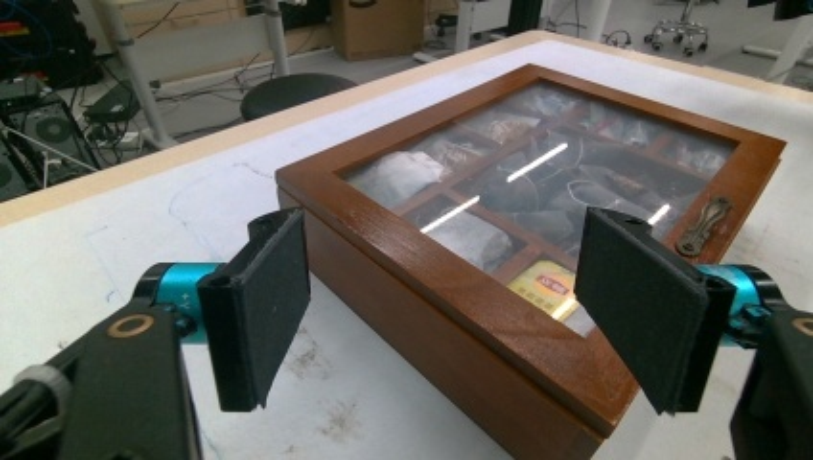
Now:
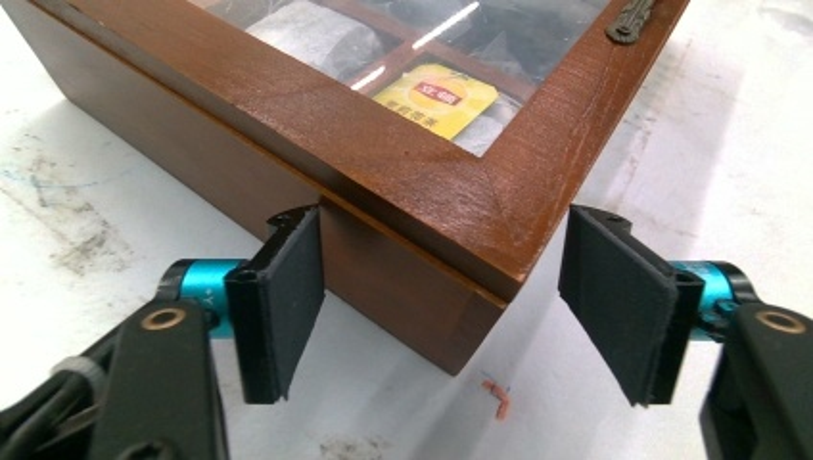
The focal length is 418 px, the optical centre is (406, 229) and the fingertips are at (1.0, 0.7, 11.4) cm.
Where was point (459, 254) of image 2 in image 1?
[572, 401]
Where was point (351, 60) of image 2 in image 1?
[494, 257]
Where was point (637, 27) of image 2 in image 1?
[699, 244]
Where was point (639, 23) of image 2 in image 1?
[700, 241]
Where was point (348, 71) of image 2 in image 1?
[491, 265]
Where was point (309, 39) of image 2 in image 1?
[467, 241]
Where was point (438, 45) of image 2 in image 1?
[551, 248]
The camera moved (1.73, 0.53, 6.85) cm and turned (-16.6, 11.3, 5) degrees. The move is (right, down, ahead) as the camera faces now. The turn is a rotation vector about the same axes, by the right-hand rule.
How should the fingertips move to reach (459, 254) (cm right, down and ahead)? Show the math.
Same point in image 1: (572, 401)
Lens distortion: small
Corrected for the turn = (572, 401) rotated by (16.6, -11.3, -5) degrees = (482, 256)
Parallax in x = 482 - 459 = 23 px
Pixels from centre = 482 - 406 = 76 px
Depth = (focal length · move right - pixels from centre · move ahead) / parallax = (418 · 1.73 - 76 · 6.85) / 23 = (723.14 - 520.6) / 23 = 202.54 / 23 = 8.8 cm
Right of the camera = (x - centre x) · depth / focal length = (459 - 406) · 8.8 / 418 = 1.1 cm
Down from the camera = (y - centre y) · depth / focal length = (254 - 229) · 8.8 / 418 = 0.5 cm
Offset = (right, down, depth) - fingertips = (1.1, 0.5, 8.8) - (1.0, 0.7, 11.4) = (0.1, -0.2, -2.6) cm
If I closed now, would that point be between the fingertips? yes
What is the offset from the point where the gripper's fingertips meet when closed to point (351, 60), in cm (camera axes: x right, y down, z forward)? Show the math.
Same point in image 1: (494, 257)
Lens distortion: small
Corrected for the turn = (494, 257) rotated by (16.6, -11.3, -5) degrees = (408, 130)
Parallax in y = 130 - 60 = 70 px
Pixels from centre = 130 - 229 = -99 px
Depth = (focal length · move down - pixels from centre · move ahead) / parallax = (418 · 0.53 - (-99) · 6.85) / 70 = (221.54 - (-678.15)) / 70 = 899.69 / 70 = 12.9 cm
Right of the camera = (x - centre x) · depth / focal length = (351 - 406) · 12.9 / 418 = -1.7 cm
Down from the camera = (y - centre y) · depth / focal length = (60 - 229) · 12.9 / 418 = -5.2 cm
Offset = (right, down, depth) - fingertips = (-1.7, -5.2, 12.9) - (1.0, 0.7, 11.4) = (-2.7, -5.9, 1.5) cm
If I closed now, would that point be between the fingertips? no
